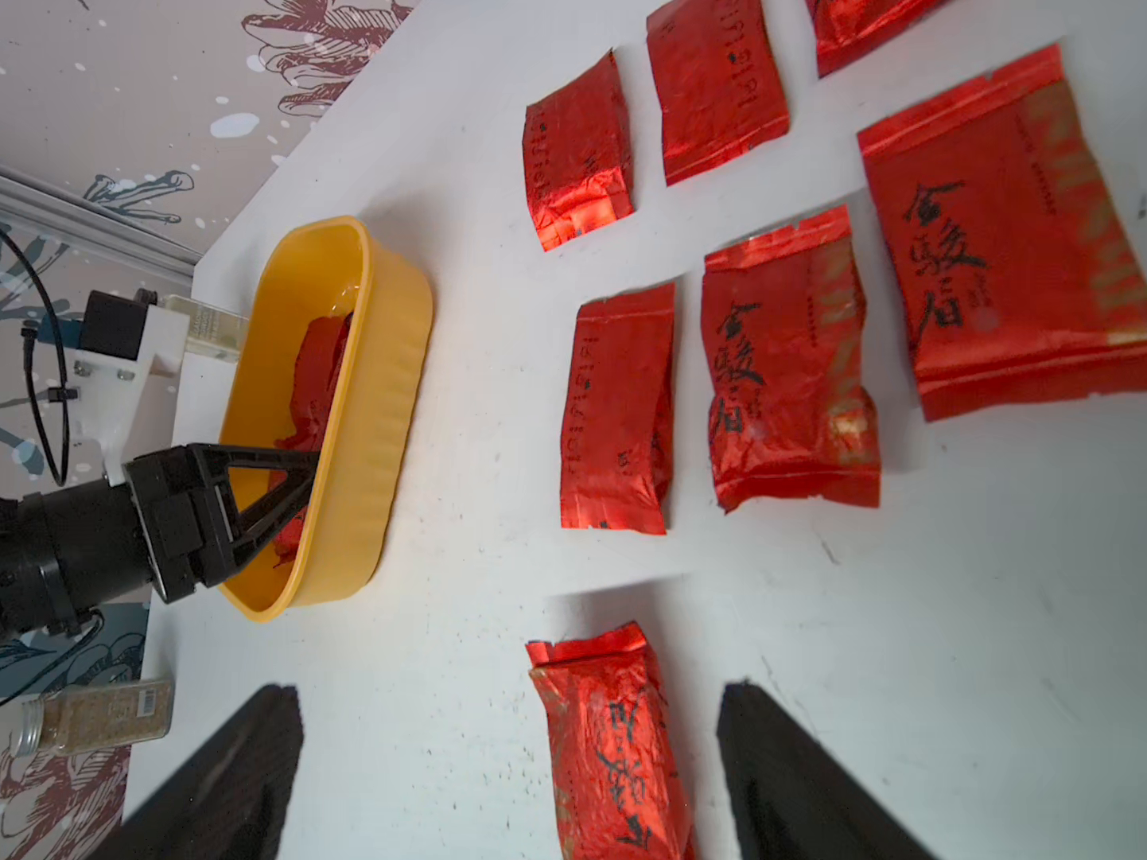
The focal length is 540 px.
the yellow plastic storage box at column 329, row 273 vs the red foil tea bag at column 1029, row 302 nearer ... The red foil tea bag.
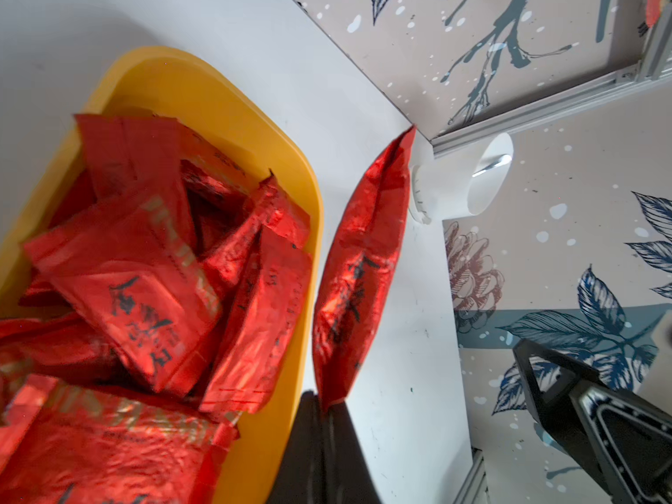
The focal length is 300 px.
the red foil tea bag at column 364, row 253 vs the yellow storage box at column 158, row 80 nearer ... The red foil tea bag.
